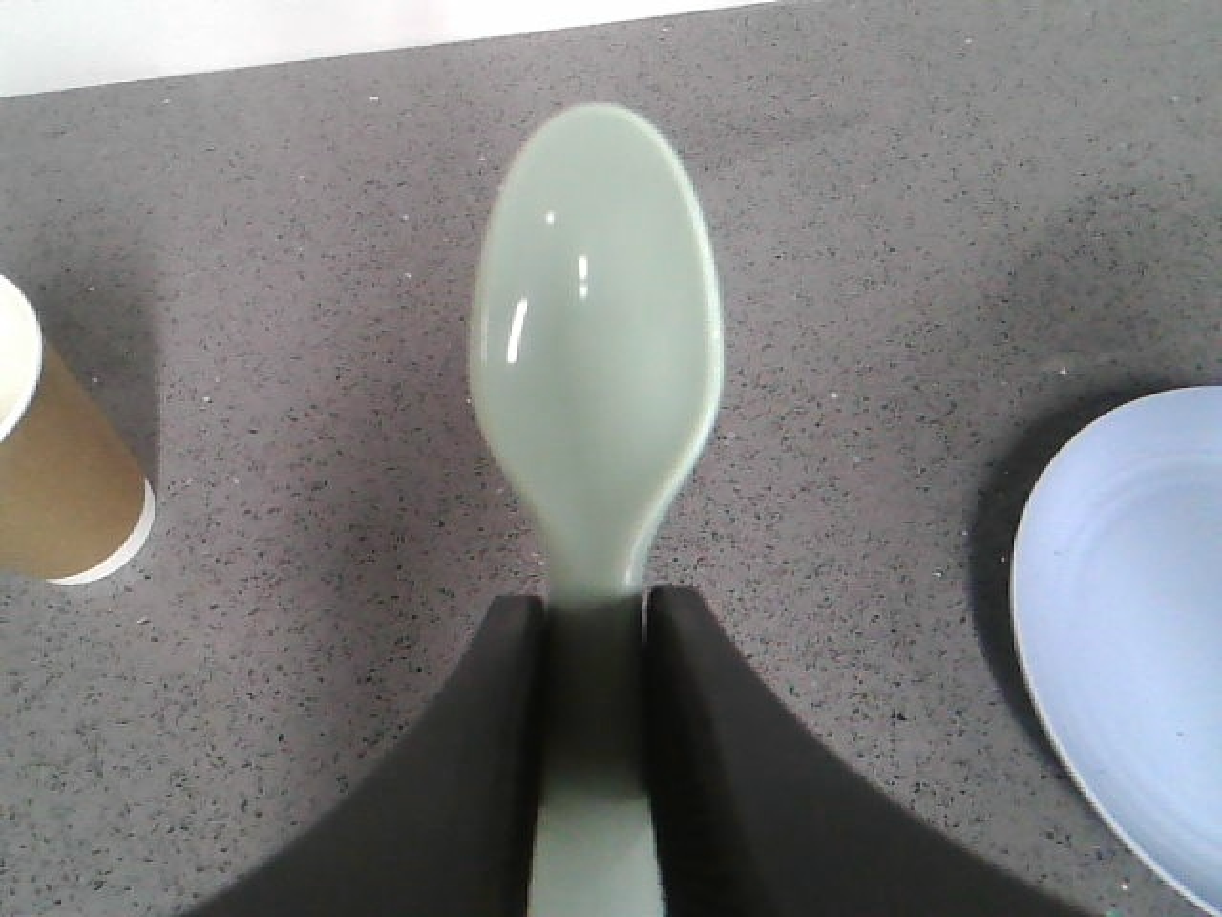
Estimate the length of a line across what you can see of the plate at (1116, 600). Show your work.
Physical size: about 17.0 cm
Endpoints: (1116, 409), (1116, 831)
Size in the image = 831 - 409 = 422 px
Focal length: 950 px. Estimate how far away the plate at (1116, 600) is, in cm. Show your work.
Depth = focal length * physical size / size in the image = 950 * 17.0 / 422 = 38.3 cm
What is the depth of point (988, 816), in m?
0.36
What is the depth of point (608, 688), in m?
0.11
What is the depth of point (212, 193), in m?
0.49
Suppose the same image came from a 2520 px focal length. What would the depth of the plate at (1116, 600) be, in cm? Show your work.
Depth = focal length * physical size / size in the image = 2520 * 17.0 / 422 = 101.5 cm
